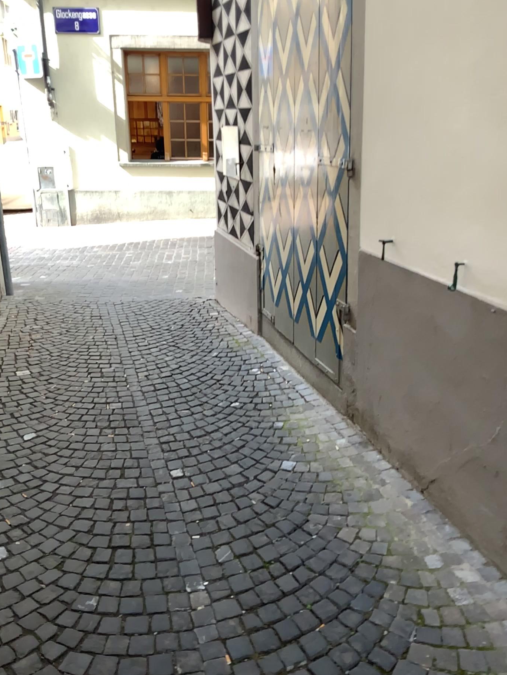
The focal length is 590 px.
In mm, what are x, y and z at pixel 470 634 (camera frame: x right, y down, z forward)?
(703, 961, 1939)

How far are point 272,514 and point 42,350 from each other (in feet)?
8.93

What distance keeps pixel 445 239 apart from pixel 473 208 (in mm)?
198

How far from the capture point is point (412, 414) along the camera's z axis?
2.66m

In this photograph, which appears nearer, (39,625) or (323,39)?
(39,625)

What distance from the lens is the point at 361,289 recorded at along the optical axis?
9.89 feet

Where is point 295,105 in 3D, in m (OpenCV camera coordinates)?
(0.25, -1.40, 3.54)

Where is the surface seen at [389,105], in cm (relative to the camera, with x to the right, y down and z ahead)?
(59, -100, 252)

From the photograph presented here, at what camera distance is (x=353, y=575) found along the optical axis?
2.22m

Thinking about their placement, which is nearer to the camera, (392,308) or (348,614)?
(348,614)

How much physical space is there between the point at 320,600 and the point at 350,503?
1.97ft

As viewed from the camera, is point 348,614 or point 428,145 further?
point 428,145

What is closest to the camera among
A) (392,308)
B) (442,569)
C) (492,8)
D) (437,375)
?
(492,8)

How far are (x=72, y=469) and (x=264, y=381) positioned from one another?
1.51m

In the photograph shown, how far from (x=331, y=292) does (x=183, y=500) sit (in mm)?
1412

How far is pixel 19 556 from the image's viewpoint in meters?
2.28

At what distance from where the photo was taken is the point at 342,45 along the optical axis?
2801 millimetres

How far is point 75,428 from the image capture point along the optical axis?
3350 mm

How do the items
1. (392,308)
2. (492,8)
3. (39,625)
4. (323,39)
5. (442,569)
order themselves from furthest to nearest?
(323,39), (392,308), (442,569), (39,625), (492,8)

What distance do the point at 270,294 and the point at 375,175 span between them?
1792mm

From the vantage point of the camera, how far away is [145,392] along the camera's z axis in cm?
388

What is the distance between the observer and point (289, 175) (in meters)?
3.76

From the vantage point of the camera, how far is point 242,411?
11.8 ft
